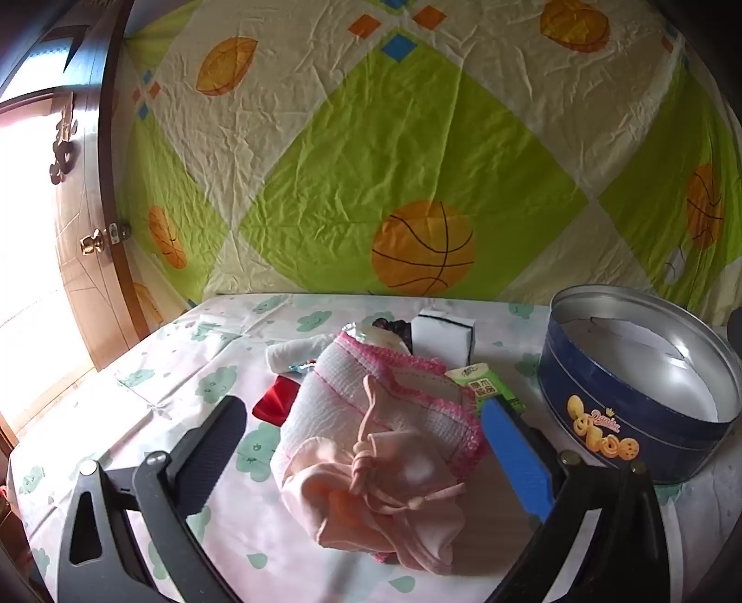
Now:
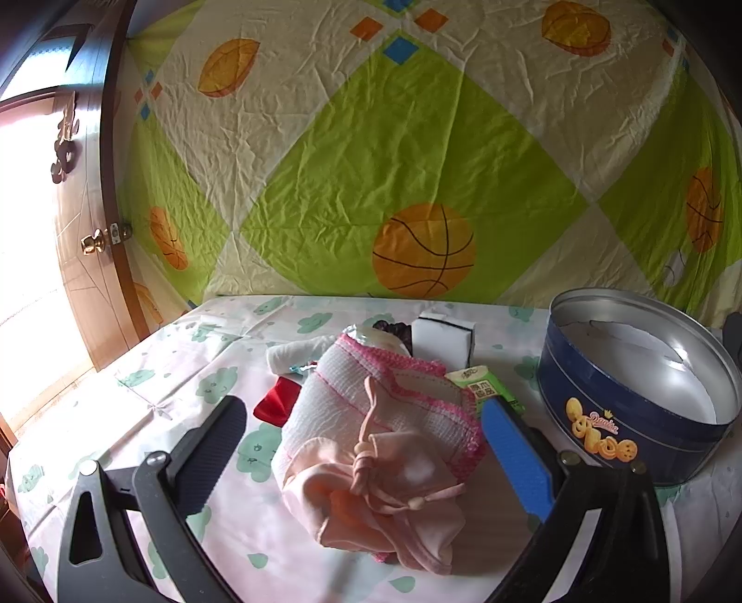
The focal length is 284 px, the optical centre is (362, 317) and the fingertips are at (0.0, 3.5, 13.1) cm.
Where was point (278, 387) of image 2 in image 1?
[276, 386]
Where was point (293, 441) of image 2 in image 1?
[292, 441]
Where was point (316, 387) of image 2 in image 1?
[315, 386]
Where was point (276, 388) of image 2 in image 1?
[275, 387]
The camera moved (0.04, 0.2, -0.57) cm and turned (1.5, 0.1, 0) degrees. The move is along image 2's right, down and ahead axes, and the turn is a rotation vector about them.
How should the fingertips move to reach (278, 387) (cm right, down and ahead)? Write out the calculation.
In image 1: (276, 386)
Lens distortion: small
With the camera's turn undone = (276, 386) rotated by (-1.5, -0.1, 0) degrees = (275, 394)
Disparity in y = 394 - 387 = 7 px, too small to triangulate
Estimated depth ≈ 19.1 cm
Right of the camera ≈ -6.0 cm
Down from the camera ≈ 5.0 cm
Offset = (right, down, depth) - fingertips = (-6.0, 5.0, 19.1) - (0.0, 3.5, 13.1) = (-6.0, 1.5, 6.0) cm
Is that point where the fingertips would close? no
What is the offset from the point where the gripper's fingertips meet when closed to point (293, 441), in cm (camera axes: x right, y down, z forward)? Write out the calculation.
In image 1: (292, 441)
Lens distortion: small
With the camera's turn undone = (292, 441) rotated by (-1.5, -0.1, 0) degrees = (291, 450)
Disparity in y = 450 - 441 = 9 px, too small to triangulate
Estimated depth ≈ 14.2 cm
Right of the camera ≈ -3.8 cm
Down from the camera ≈ 6.8 cm
Offset = (right, down, depth) - fingertips = (-3.8, 6.8, 14.2) - (0.0, 3.5, 13.1) = (-3.8, 3.3, 1.1) cm
Is that point where the fingertips would close? no
